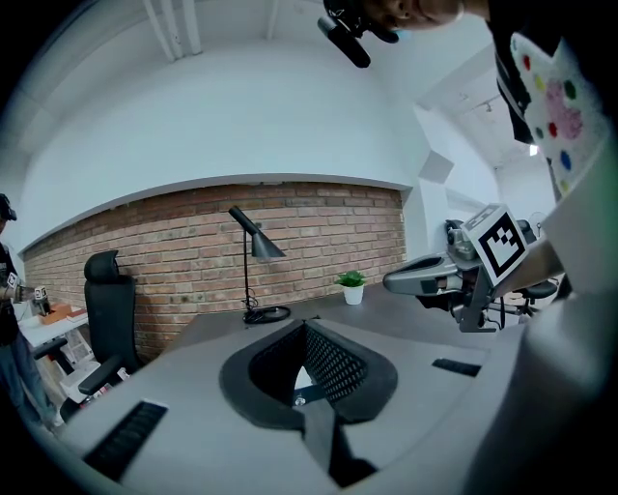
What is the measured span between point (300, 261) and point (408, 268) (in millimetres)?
654

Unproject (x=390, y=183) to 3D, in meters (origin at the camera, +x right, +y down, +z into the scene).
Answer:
(0.549, -0.430, 0.855)

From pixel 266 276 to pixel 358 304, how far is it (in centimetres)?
50.6

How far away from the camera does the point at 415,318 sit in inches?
18.31

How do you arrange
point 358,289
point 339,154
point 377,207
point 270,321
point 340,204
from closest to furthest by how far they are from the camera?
point 270,321, point 358,289, point 339,154, point 340,204, point 377,207

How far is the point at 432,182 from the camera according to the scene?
912mm

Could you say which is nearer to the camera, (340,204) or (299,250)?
(299,250)

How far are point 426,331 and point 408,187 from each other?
0.981 metres

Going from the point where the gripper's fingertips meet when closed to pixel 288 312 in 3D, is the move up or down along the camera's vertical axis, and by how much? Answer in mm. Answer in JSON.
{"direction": "down", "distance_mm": 265}

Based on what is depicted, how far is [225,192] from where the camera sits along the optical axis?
2.334 feet

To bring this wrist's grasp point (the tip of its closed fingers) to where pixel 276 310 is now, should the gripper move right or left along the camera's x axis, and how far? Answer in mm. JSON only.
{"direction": "left", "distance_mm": 171}

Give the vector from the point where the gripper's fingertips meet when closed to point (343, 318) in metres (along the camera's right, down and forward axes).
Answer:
(0.140, 0.251, 0.466)

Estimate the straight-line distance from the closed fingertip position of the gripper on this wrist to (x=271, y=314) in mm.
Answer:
653

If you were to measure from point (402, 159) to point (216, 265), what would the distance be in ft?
4.708

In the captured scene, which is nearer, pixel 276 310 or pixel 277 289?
pixel 276 310

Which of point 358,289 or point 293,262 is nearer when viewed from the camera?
point 358,289

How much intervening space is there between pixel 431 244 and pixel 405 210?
0.335 m

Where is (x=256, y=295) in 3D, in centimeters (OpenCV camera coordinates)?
(-28.8, 26.5, 75.5)

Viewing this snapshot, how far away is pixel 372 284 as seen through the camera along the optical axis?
951 millimetres

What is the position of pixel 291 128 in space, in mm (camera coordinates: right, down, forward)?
(-96, -655, 666)

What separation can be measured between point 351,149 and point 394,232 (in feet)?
2.216

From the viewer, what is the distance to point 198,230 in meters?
0.673

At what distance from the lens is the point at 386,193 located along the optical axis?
1007 mm

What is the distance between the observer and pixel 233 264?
0.725 m

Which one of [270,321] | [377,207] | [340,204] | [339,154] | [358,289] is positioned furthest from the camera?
[377,207]

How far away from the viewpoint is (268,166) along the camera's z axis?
0.639 m

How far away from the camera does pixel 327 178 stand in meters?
0.766
